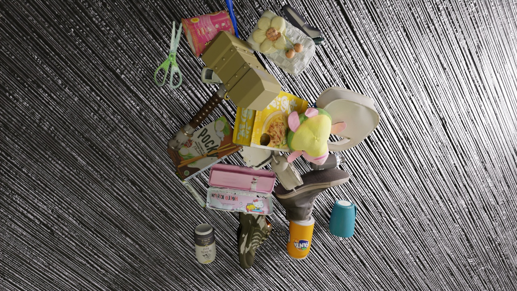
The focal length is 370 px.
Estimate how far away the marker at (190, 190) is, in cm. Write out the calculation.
Opposite edges: (176, 171), (205, 207)
Actual size across the line of sight ≈ 13.6 cm
Size in the image = √((205 − 176)² + (207 − 171)²) = 46 px
Depth = focal length × actual size / size in the image = 370 × 13.6 / 46 = 109.4 cm
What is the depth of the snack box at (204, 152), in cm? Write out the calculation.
Opposite edges: (174, 165), (233, 131)
Actual size across the line of sight ≈ 18.8 cm
Size in the image = √((233 − 174)² + (165 − 131)²) = 68 px
Depth = focal length × actual size / size in the image = 370 × 18.8 / 68 = 102.3 cm
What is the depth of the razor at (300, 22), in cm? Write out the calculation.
Opposite edges: (282, 7), (322, 41)
Actual size across the line of sight ≈ 14.0 cm
Size in the image = √((322 − 282)² + (41 − 7)²) = 52 px
Depth = focal length × actual size / size in the image = 370 × 14.0 / 52 = 99.6 cm
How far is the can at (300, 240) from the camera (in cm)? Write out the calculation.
Opposite edges: (309, 216), (304, 258)
Actual size across the line of sight ≈ 13.9 cm
Size in the image = √((309 − 304)² + (258 − 216)²) = 42 px
Depth = focal length × actual size / size in the image = 370 × 13.9 / 42 = 122.5 cm
